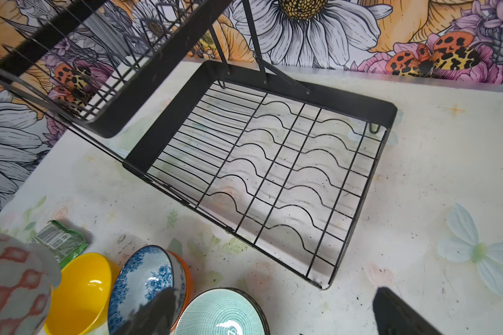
The white-and-blue floral bowl at (x=152, y=271) left of the gripper?
A) Yes
B) No
=> A)
Would a 8 cm advance of the TCP along its approach vector fall short of the white-and-blue floral bowl at (x=152, y=271)?
A) No
B) Yes
=> B)
